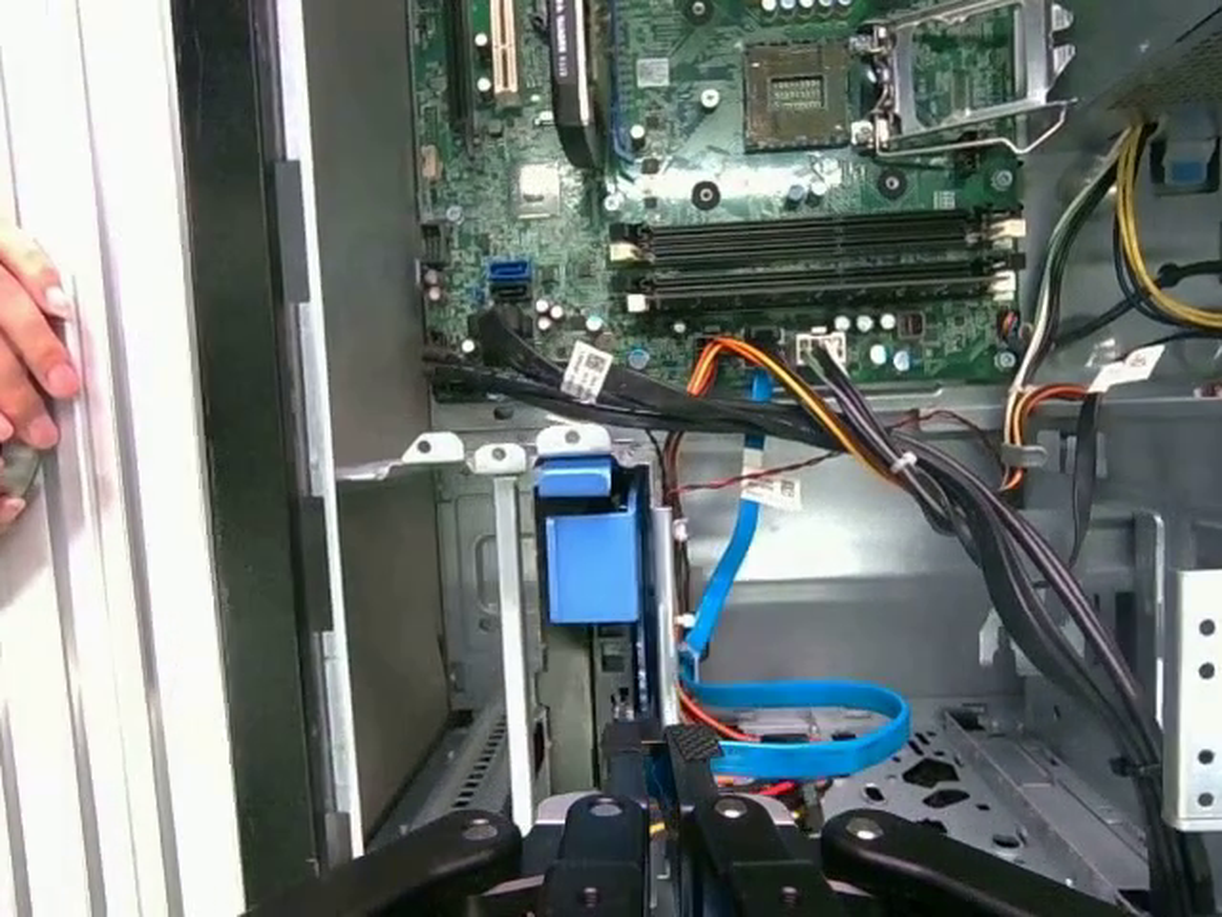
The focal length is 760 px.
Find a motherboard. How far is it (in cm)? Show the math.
Location: (655, 176)
Edge pixels: (419, 192), (1020, 192)
Apparent size = 1020 - 419 = 601 px
True size ≈ 24.7 cm
Depth = focal length · true size / apparent size = 760 · 24.7 / 601 = 31.2 cm
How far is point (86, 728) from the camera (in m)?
0.369
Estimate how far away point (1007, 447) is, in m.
0.294
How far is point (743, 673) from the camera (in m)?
0.344
